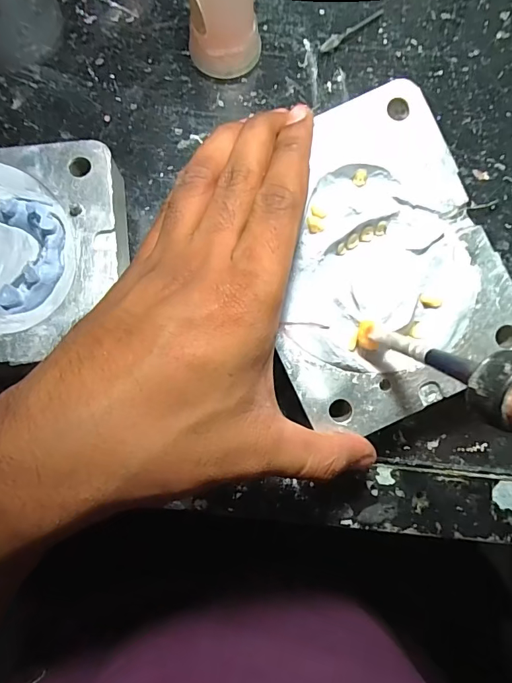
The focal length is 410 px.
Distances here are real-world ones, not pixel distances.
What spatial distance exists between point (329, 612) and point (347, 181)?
0.292m

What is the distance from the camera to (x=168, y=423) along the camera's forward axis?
0.132 metres

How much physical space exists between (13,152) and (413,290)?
20.1 centimetres

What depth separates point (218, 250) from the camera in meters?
0.152

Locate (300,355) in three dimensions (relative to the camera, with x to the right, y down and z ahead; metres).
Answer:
(0.020, 0.006, 0.185)

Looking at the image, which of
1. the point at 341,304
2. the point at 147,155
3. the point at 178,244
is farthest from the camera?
the point at 147,155

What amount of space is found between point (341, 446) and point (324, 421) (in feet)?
0.061

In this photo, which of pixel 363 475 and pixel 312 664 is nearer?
pixel 363 475

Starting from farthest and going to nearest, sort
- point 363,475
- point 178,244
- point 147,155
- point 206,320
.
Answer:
point 147,155
point 363,475
point 178,244
point 206,320

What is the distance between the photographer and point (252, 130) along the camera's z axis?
170 millimetres

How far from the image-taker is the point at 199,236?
0.158 meters

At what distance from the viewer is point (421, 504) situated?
0.686ft

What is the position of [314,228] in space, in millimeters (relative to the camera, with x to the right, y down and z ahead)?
(27, -51, 185)

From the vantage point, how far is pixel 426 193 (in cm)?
18.4

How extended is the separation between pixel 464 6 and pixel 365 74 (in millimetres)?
86

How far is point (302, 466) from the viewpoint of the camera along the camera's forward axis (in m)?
0.160

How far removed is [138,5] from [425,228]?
0.236 m

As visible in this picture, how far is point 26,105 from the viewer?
24.7cm

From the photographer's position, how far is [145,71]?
254 millimetres

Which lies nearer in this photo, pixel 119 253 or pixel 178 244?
pixel 178 244

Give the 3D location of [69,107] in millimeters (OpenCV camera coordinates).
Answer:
(-112, -141, 248)

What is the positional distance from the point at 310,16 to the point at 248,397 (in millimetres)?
259

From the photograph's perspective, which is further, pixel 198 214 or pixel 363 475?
pixel 363 475
